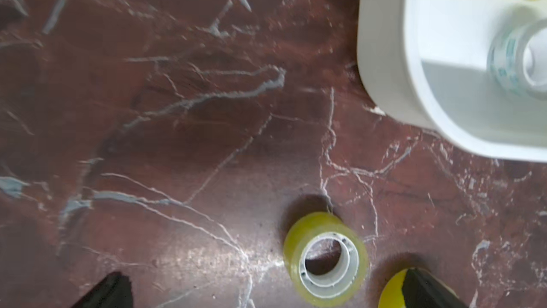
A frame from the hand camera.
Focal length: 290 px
Input: What's the left-right separation from the fingertips to the tape roll near (x=328, y=289)?
Output: Right: 3.5 centimeters
Input: Along the gripper's forward direction, how far do the fingertips have left to the tape roll near (x=328, y=289)?
Output: About 4.4 centimeters
